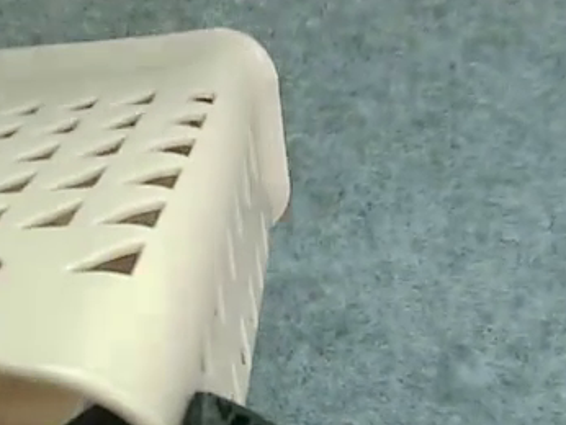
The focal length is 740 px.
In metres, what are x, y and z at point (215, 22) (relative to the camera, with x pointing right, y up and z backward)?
(-0.031, 0.087, -0.342)

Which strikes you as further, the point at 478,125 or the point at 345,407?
the point at 478,125

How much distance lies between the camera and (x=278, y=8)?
35.0 cm

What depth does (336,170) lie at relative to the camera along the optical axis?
317 mm

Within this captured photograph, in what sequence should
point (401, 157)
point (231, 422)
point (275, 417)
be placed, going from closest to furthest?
point (231, 422)
point (275, 417)
point (401, 157)

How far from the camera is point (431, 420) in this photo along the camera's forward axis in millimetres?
277

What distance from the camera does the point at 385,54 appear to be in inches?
13.68

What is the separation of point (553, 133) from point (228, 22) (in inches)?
6.08

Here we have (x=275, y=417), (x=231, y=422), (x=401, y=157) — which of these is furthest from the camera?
(x=401, y=157)

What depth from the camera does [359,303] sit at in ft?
0.960

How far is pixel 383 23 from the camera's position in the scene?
0.355 meters

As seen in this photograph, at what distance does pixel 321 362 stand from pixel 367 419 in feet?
0.088

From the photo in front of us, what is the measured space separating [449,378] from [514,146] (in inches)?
4.42

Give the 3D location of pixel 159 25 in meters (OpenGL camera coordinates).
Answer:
(-0.056, 0.084, -0.337)

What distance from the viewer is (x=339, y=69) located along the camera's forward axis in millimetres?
340

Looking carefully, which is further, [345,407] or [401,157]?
[401,157]

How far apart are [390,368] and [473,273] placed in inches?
2.17

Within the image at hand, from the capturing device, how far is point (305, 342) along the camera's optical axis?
282 mm

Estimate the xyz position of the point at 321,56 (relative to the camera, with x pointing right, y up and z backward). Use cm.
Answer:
(1.7, 7.1, -34.2)

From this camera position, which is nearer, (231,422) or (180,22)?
(231,422)

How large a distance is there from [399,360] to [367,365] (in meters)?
0.013

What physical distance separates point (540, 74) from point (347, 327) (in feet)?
0.520

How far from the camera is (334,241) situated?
303 mm
